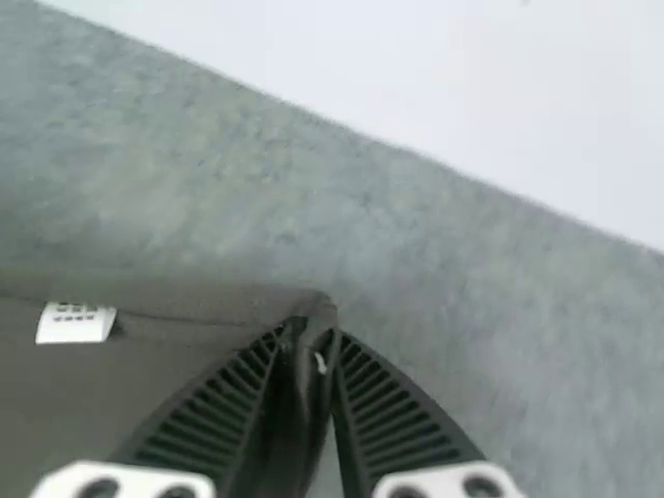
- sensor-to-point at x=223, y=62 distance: 0.32 meters
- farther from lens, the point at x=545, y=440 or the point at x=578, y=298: the point at x=578, y=298
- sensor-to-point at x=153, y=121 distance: 0.28 meters
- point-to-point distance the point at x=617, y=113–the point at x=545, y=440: 0.21 meters
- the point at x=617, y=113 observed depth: 0.30 meters
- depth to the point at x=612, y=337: 0.32 meters
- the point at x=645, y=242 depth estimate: 0.37 meters
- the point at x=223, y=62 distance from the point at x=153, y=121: 0.07 meters
